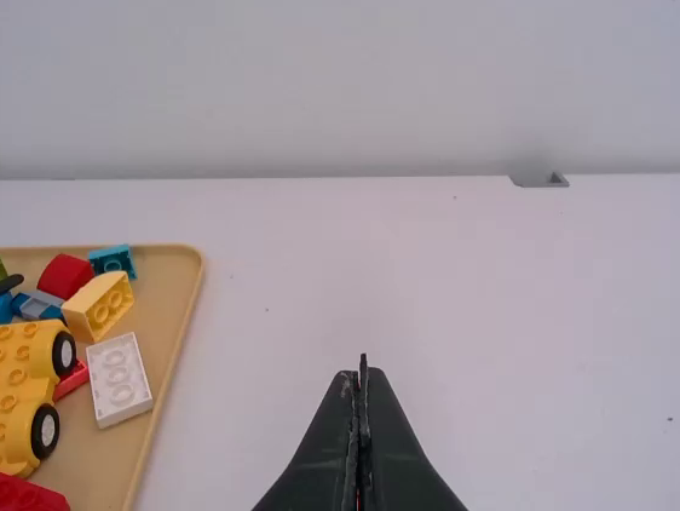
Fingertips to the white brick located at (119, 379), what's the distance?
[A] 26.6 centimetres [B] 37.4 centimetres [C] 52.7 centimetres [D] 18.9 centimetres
[A] 26.6 centimetres
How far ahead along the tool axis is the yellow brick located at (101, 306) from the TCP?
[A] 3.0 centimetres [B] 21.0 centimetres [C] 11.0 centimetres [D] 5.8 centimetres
[B] 21.0 centimetres
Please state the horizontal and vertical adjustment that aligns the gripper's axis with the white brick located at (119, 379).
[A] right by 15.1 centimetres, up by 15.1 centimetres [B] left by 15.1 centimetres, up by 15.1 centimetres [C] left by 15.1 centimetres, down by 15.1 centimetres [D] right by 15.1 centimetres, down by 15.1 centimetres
[C] left by 15.1 centimetres, down by 15.1 centimetres
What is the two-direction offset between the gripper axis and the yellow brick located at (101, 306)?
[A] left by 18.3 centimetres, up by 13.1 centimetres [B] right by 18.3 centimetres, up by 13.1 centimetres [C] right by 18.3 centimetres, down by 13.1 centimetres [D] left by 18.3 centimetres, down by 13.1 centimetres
[D] left by 18.3 centimetres, down by 13.1 centimetres
